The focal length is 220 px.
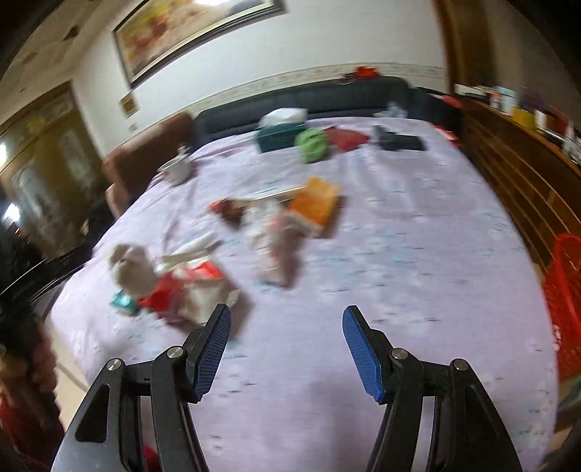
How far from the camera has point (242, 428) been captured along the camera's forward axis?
0.448 ft

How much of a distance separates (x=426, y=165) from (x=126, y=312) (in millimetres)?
564

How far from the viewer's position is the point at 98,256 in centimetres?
40.0

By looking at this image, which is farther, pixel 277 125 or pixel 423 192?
pixel 277 125

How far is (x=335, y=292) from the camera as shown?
21.6 centimetres

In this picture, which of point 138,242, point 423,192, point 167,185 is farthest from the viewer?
point 167,185

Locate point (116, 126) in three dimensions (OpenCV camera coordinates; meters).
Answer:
(-2.300, -1.676, 1.996)

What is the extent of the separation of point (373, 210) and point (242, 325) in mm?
225

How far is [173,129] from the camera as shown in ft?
5.16

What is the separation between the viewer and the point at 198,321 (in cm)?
19.4

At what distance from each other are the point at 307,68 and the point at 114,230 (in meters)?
1.68

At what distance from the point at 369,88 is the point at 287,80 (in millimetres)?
667

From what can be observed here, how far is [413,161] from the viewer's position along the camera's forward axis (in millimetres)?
366

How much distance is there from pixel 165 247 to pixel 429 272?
38.8cm

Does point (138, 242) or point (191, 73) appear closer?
point (138, 242)

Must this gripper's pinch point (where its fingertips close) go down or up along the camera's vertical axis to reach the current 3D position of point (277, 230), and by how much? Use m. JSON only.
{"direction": "up", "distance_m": 0.060}

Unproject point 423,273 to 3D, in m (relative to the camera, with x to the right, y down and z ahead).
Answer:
(0.143, 0.024, 0.201)

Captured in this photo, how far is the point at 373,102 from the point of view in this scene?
3.762 feet

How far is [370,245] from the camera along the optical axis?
24.8cm

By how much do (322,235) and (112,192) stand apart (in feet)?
5.97

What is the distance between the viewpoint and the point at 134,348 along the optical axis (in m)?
0.21

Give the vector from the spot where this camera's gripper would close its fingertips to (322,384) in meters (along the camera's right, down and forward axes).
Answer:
(0.028, 0.071, 0.026)

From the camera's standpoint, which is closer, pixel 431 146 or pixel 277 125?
pixel 431 146

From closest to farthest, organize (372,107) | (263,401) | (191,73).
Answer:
(263,401), (372,107), (191,73)

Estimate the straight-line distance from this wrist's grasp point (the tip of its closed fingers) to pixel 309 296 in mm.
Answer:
93

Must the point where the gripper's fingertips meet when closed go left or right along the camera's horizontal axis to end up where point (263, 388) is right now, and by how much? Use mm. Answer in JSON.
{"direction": "left", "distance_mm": 20}

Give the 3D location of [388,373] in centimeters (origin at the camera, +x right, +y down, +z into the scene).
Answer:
(3.7, 4.5, 6.7)
